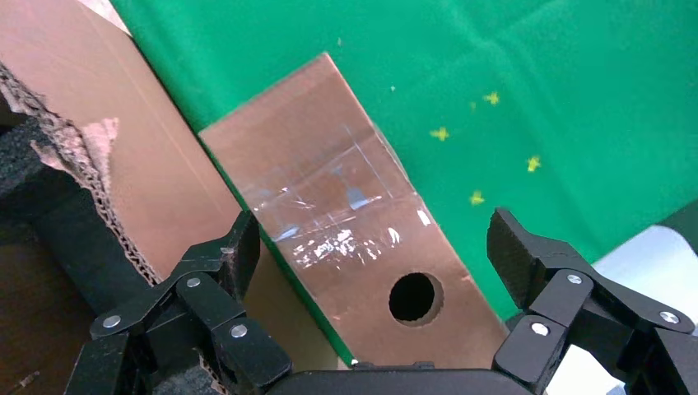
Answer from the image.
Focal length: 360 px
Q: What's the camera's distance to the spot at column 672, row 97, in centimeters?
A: 39.4 cm
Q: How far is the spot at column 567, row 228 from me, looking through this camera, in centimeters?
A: 40.9 cm
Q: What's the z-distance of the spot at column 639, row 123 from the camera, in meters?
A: 0.395 m
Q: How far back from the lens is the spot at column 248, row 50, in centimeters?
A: 34.9 cm
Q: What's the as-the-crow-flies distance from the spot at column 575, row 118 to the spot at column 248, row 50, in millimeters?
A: 353 mm
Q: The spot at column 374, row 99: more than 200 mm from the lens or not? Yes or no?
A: yes
